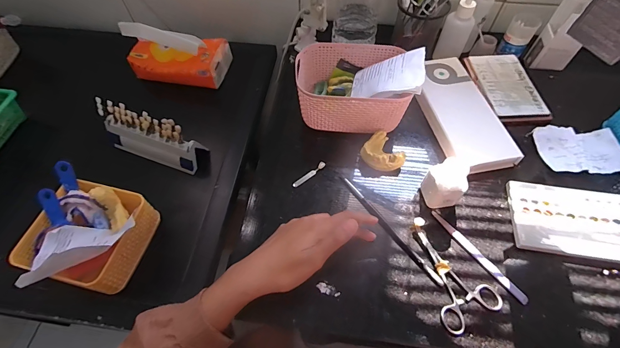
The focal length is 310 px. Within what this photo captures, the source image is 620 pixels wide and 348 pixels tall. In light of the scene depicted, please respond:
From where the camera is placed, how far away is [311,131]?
497 millimetres

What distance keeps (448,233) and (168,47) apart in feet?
2.022

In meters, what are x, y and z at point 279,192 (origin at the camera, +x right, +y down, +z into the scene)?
(-0.043, 0.026, 0.445)

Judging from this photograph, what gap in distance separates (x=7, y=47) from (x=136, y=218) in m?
0.653

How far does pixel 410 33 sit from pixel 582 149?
33.3 centimetres

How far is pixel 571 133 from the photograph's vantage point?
19.06 inches

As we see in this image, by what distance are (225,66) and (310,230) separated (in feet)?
1.561

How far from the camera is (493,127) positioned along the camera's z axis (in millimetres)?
473

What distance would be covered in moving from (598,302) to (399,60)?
1.278 ft

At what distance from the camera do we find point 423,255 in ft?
1.289

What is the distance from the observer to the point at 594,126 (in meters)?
0.497

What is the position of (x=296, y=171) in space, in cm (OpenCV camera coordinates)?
(-1.9, -0.4, 46.2)

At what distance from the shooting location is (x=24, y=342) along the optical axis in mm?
1122

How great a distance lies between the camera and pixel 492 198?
0.440m

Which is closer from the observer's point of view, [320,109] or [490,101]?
[320,109]

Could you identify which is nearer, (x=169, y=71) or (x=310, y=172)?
(x=310, y=172)

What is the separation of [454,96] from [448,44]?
0.146 metres

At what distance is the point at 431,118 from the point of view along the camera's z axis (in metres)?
0.493

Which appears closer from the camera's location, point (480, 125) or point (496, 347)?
point (496, 347)

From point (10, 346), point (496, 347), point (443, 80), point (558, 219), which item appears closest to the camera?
point (496, 347)

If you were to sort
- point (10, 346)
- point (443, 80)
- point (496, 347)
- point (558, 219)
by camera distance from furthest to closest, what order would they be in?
point (10, 346), point (443, 80), point (558, 219), point (496, 347)

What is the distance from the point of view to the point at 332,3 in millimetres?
578

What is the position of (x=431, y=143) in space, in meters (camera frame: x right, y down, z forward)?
(0.190, -0.048, 0.490)
